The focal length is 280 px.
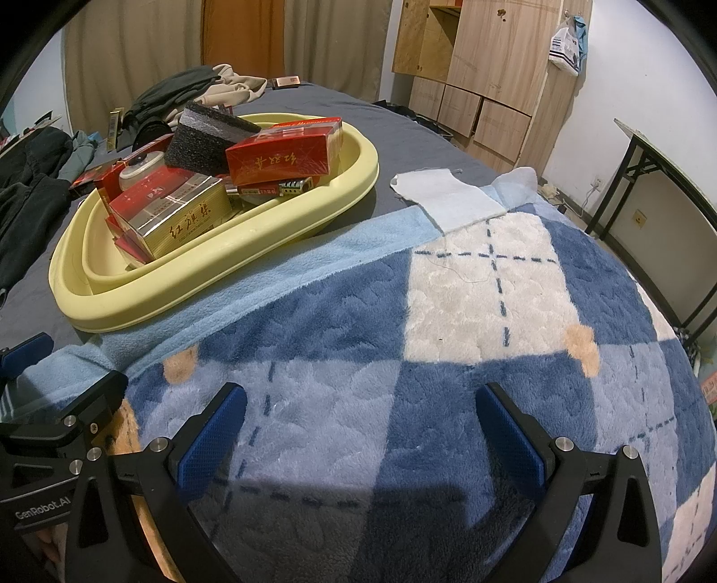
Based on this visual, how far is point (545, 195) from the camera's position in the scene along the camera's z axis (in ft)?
4.559

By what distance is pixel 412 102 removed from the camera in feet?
5.489

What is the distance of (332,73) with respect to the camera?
51.52 inches

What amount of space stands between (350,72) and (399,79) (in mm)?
434

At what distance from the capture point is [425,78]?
1.431m

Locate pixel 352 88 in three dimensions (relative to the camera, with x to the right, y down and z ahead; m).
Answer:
(-0.063, -1.525, 1.476)

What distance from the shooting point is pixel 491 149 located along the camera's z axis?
4.647 ft

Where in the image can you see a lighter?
(293,184)

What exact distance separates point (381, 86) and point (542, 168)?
1.307 meters

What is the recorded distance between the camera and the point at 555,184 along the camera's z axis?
1462 mm

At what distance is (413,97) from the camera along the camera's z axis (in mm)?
1640

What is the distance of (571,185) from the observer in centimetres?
135.4

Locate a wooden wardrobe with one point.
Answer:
(488, 67)

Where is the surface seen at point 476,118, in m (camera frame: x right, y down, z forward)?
(0.739, -1.223, 1.368)
